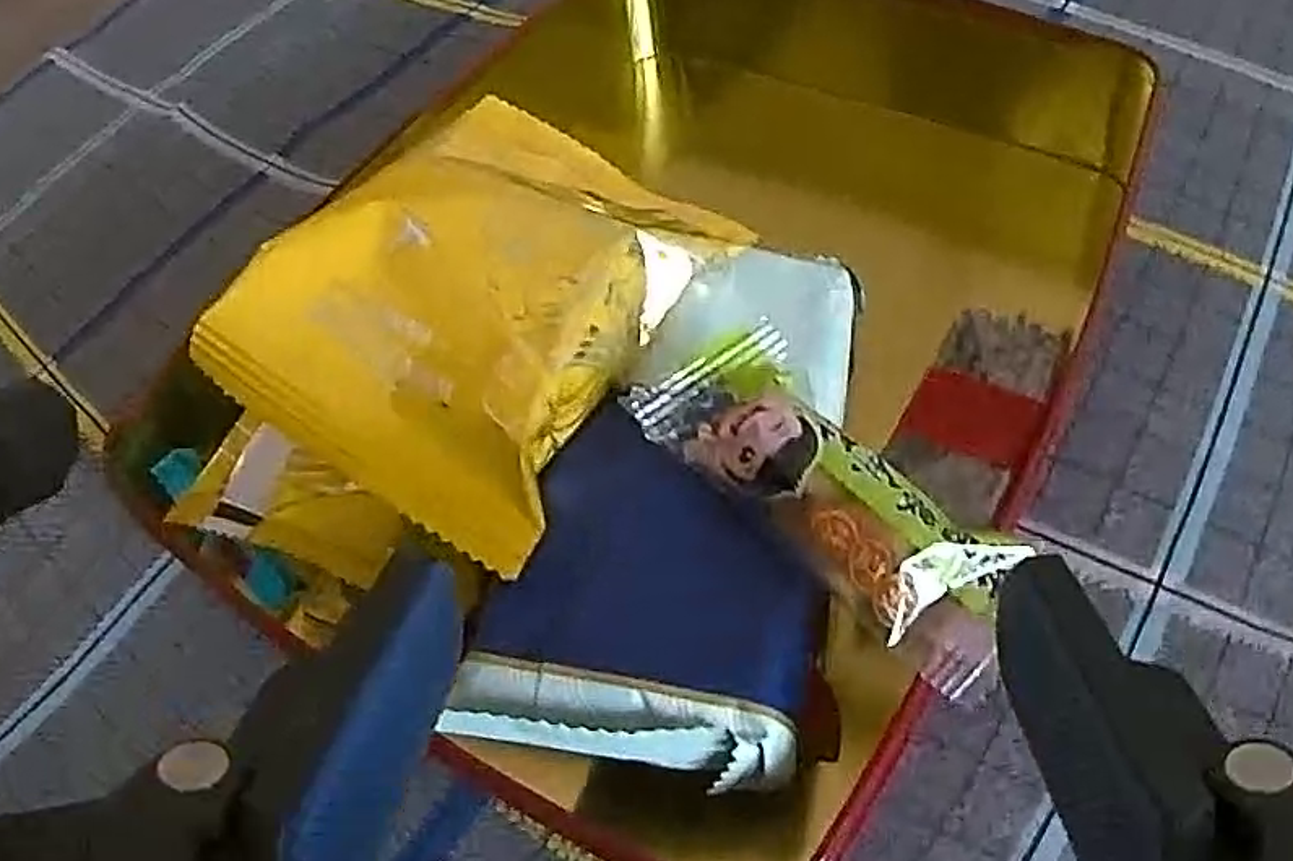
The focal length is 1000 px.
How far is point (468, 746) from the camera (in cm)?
15.0
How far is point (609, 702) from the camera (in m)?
0.14
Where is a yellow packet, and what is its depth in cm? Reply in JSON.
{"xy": [431, 337], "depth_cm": 16.6}
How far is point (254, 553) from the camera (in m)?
0.17
